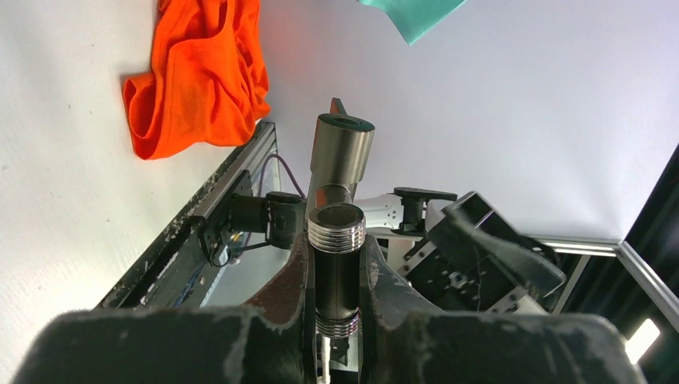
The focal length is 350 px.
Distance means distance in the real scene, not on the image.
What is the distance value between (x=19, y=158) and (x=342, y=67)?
0.603 meters

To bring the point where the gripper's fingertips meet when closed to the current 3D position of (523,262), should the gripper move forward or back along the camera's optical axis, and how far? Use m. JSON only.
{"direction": "forward", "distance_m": 0.121}

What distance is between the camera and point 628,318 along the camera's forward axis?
7.831ft

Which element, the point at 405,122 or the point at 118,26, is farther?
the point at 405,122

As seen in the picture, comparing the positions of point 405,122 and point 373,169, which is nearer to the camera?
point 405,122

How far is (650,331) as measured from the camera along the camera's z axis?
2114 millimetres

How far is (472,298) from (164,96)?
1.227 ft

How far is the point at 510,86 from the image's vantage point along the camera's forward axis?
0.728m

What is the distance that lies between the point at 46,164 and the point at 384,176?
0.698 m

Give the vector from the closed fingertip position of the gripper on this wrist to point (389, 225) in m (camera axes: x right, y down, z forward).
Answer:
(0.088, 0.043, 0.516)

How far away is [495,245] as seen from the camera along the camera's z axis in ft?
0.859

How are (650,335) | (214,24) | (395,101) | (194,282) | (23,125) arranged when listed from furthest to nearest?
(650,335) → (395,101) → (194,282) → (214,24) → (23,125)

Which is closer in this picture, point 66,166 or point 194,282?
point 66,166

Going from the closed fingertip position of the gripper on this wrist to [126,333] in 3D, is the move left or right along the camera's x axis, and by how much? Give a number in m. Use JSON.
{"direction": "left", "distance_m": 0.019}

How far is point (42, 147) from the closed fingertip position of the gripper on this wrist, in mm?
254

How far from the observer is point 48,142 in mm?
261

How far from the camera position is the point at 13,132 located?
0.235m

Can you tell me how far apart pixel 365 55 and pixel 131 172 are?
1.733ft

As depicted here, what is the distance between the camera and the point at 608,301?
2560 mm

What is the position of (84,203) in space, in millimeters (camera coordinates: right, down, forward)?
(-226, 9, 297)

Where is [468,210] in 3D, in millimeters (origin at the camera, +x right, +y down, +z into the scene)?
(102, 14, 285)

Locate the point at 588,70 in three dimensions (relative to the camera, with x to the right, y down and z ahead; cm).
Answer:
(49.4, -24.9, 69.5)

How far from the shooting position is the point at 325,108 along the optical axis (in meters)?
0.799

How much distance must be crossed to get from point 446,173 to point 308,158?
345 millimetres

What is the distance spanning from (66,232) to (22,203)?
4.5 cm

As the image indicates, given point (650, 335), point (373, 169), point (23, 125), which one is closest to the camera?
point (23, 125)

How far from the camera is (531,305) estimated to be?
298 mm
